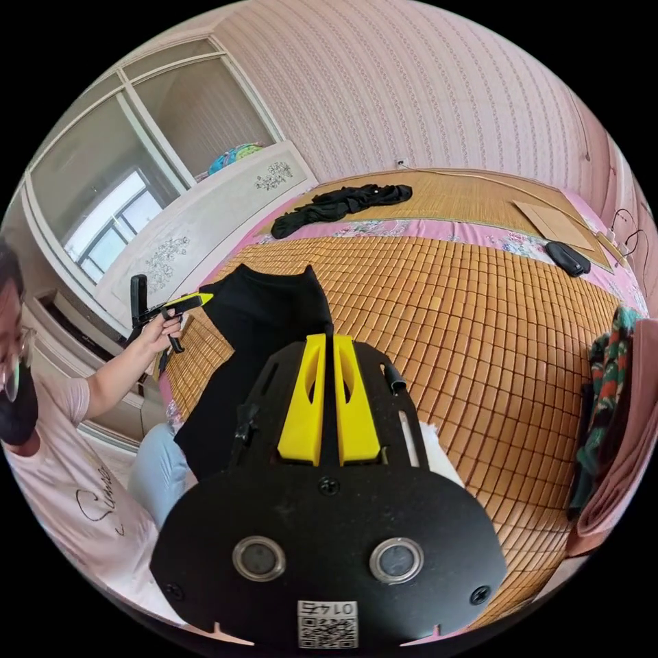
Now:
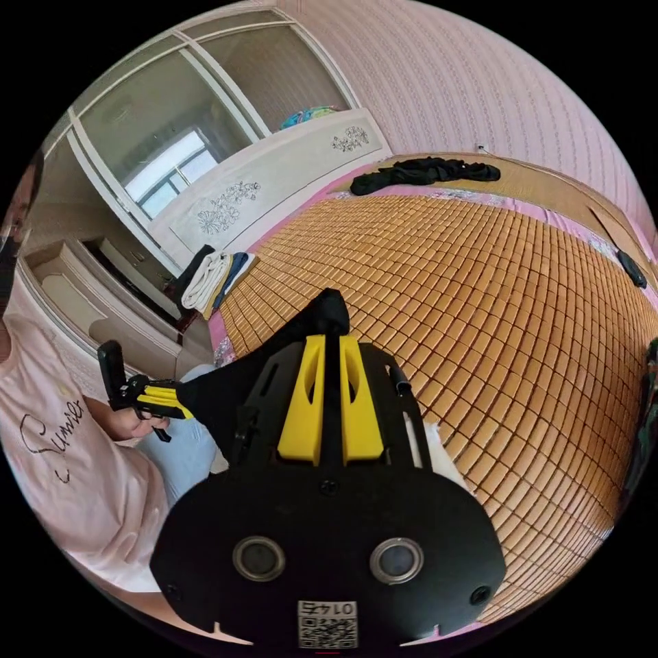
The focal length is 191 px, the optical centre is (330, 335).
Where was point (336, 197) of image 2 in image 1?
[260, 241]
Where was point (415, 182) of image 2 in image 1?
[327, 219]
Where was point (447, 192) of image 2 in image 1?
[354, 226]
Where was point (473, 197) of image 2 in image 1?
[378, 228]
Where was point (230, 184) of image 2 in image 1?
[161, 241]
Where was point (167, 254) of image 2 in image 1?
[114, 317]
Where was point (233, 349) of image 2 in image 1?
[178, 411]
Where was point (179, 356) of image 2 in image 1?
[143, 407]
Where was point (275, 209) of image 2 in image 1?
[207, 259]
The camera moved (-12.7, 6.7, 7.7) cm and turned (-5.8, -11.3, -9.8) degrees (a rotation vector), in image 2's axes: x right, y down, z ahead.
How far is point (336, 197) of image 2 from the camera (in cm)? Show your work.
Same point in image 1: (260, 241)
Lens distortion: too large to triangulate
Estimated depth ≈ 82.2 cm
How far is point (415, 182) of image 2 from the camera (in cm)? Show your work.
Same point in image 1: (327, 219)
Lens distortion: too large to triangulate
Estimated depth ≈ 56.6 cm
